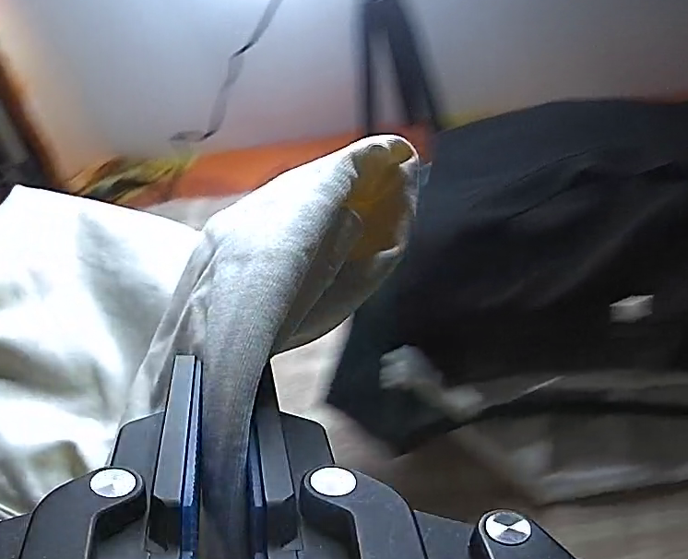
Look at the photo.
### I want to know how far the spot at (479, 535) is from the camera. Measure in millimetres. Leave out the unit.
77

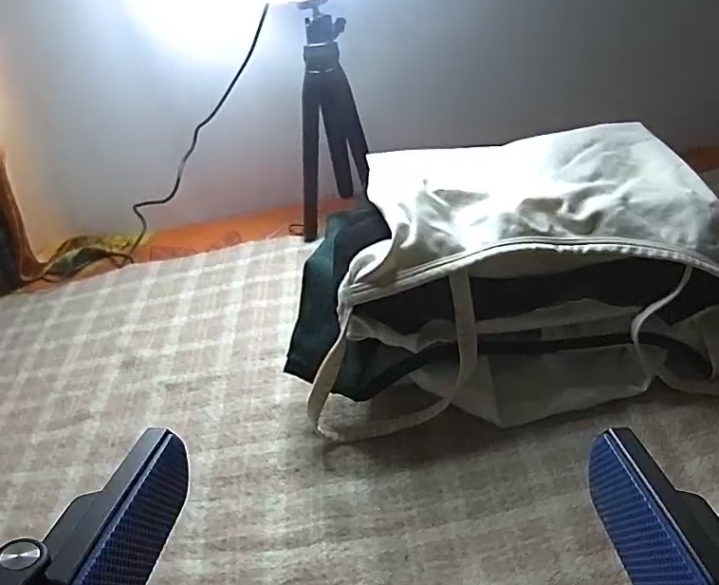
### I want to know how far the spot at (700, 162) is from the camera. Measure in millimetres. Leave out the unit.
580

